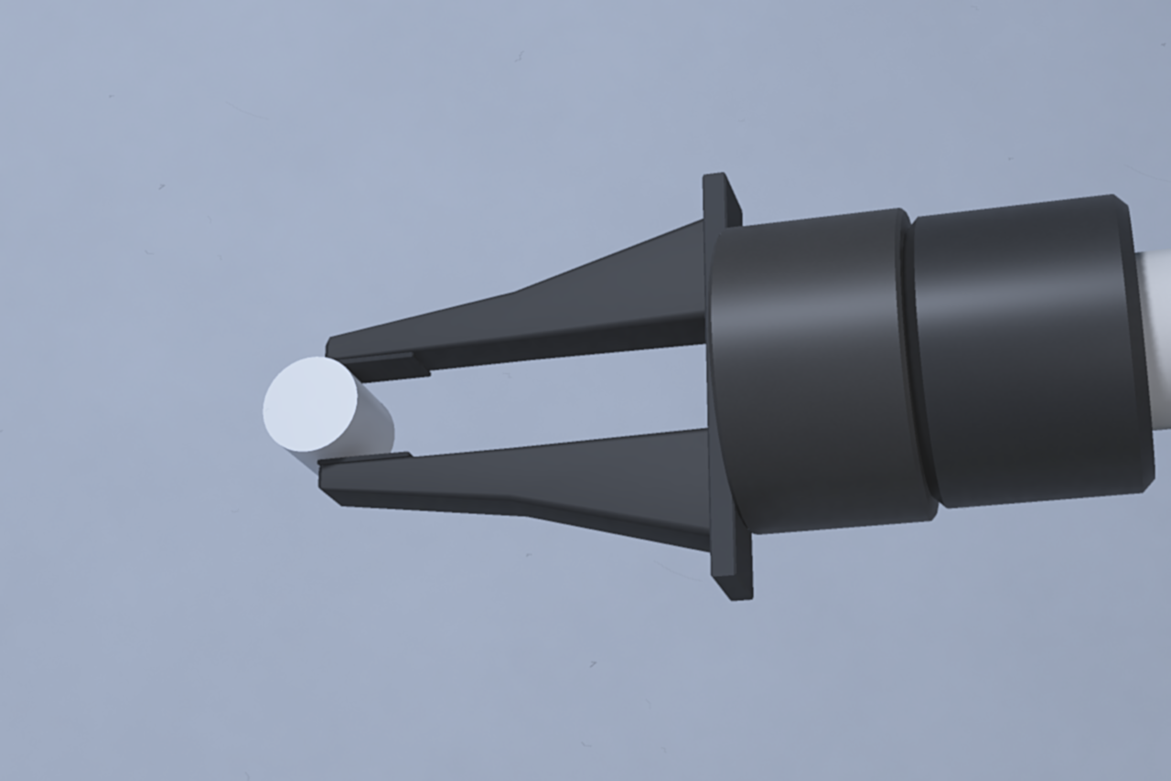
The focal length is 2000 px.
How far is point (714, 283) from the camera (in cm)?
45.3
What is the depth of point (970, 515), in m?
0.78
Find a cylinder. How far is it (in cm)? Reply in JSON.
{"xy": [326, 413], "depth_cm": 49.4}
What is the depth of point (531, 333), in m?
0.49
